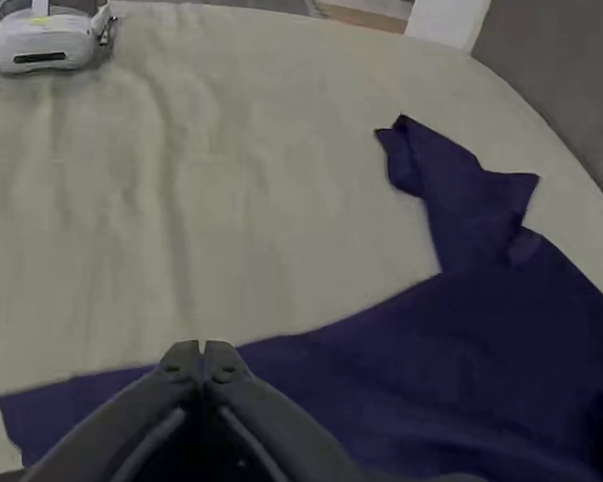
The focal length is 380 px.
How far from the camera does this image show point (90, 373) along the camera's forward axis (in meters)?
0.214

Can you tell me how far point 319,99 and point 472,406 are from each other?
1.375 feet

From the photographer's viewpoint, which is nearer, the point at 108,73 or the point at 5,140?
the point at 5,140

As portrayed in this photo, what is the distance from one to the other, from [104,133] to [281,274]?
24.1cm

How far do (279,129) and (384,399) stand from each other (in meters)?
0.314

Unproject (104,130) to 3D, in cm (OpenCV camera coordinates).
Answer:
(-20.8, -11.7, 35.7)

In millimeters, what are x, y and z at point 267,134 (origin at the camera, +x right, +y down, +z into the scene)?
(-37, -122, 426)

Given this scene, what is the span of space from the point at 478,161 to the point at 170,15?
1.982 ft

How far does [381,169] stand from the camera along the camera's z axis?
0.443 meters

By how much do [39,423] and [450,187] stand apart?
1.478 ft

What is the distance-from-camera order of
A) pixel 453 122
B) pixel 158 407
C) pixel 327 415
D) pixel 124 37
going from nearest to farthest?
pixel 158 407 → pixel 327 415 → pixel 124 37 → pixel 453 122

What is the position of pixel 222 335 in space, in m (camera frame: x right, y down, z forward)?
(-0.054, 0.069, 0.265)

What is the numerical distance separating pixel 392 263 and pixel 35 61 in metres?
0.497

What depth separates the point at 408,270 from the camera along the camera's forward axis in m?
0.356

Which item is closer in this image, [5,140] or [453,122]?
[5,140]

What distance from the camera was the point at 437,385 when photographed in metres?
0.277

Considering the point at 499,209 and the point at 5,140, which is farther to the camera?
the point at 499,209

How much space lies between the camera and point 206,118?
0.416m

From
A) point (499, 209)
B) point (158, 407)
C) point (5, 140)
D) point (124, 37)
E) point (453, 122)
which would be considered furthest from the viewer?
point (453, 122)

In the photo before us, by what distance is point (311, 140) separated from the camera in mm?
439

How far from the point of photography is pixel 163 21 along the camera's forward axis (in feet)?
1.906

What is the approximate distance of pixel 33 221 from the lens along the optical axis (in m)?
0.265

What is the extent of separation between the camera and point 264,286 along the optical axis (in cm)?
30.1
